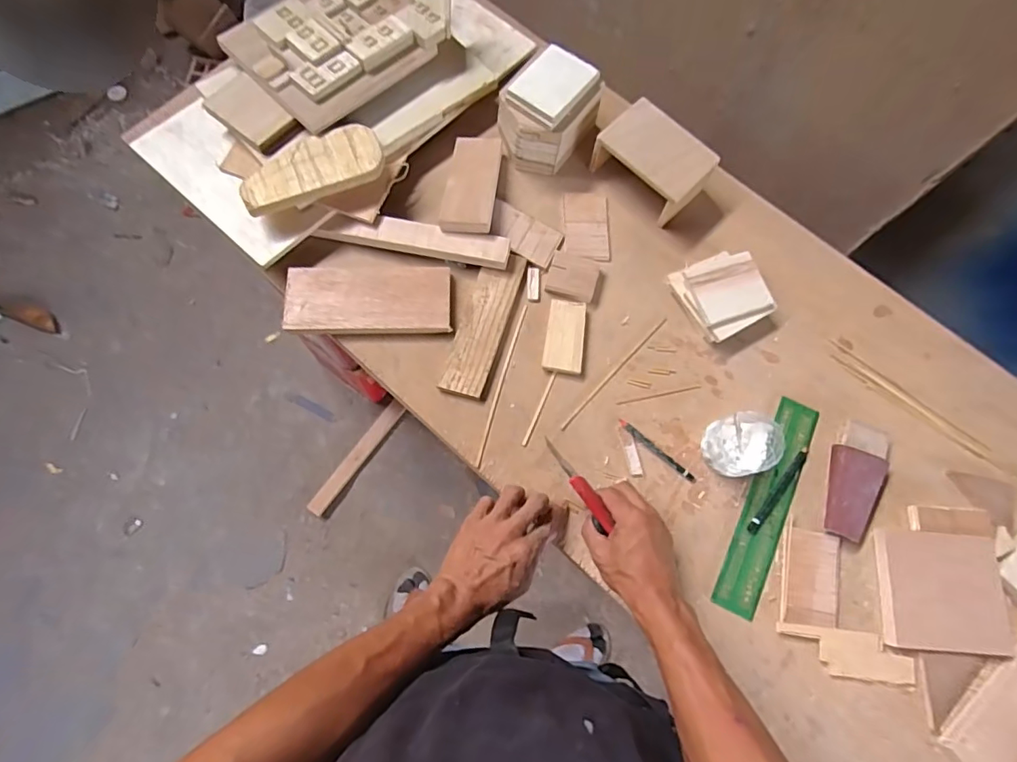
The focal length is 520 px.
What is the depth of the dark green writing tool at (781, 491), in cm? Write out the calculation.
Opposite edges: (807, 449), (749, 532)
Actual size across the line of sight ≈ 11.4 cm
Size in pixels = √((807 − 749)² + (532 − 449)²) = 101 px
Depth = focal length × actual size ÷ size in pixels = 520 × 11.4 ÷ 101 = 58.7 cm
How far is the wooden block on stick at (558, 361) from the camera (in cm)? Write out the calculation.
Opposite edges: (557, 299), (526, 446)
Actual size across the line of sight ≈ 18.0 cm
Size in pixels = √((557 − 526)² + (446 − 299)²) = 150 px
Depth = focal length × actual size ÷ size in pixels = 520 × 18.0 ÷ 150 = 62.4 cm
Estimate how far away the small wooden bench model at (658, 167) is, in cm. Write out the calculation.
Opposite edges: (607, 124), (695, 196)
Actual size across the line of sight ≈ 14.7 cm
Size in pixels = √((695 − 607)² + (196 − 124)²) = 114 px
Depth = focal length × actual size ÷ size in pixels = 520 × 14.7 ÷ 114 = 67.1 cm
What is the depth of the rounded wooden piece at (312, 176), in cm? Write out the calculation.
Opposite edges: (239, 195), (380, 145)
Actual size across the line of sight ≈ 17.8 cm
Size in pixels = √((380 − 239)² + (195 − 145)²) = 150 px
Depth = focal length × actual size ÷ size in pixels = 520 × 17.8 ÷ 150 = 61.7 cm
